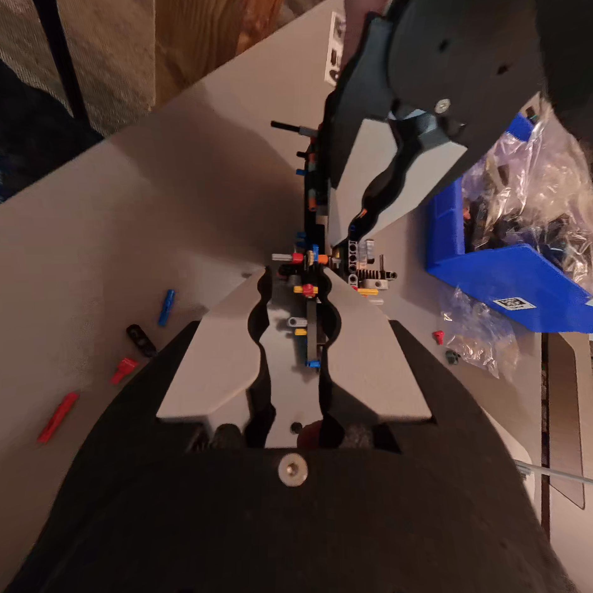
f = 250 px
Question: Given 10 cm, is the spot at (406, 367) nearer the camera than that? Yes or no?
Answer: Yes

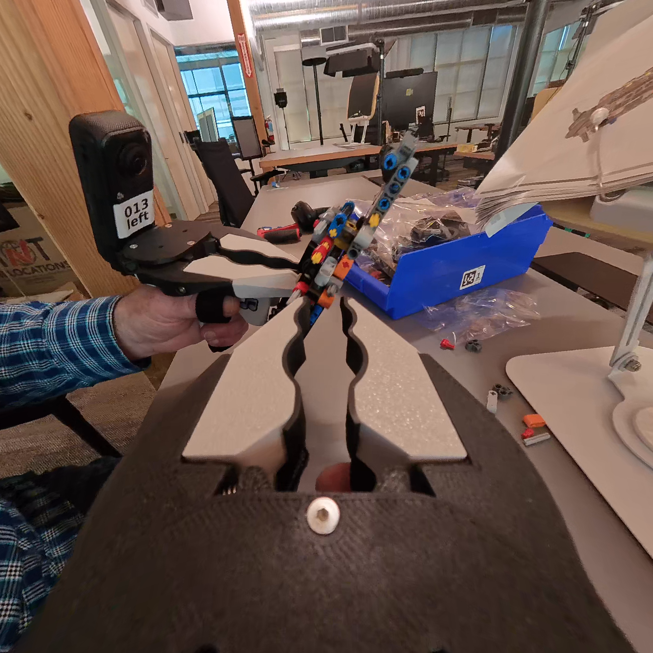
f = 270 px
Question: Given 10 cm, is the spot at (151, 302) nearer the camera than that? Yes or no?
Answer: No

